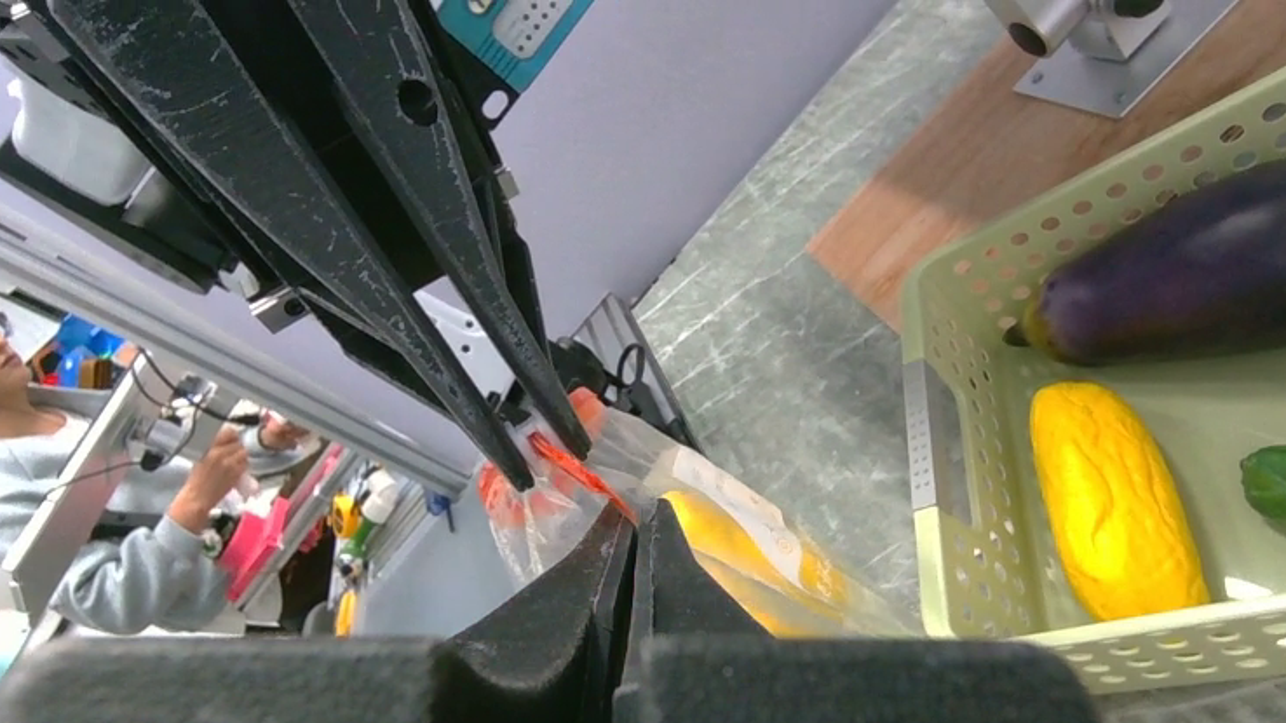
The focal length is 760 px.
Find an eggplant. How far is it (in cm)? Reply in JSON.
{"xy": [1225, 262], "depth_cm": 29.0}
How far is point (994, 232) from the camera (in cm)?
36.5
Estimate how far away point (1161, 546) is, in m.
0.279
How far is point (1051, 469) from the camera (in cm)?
31.6
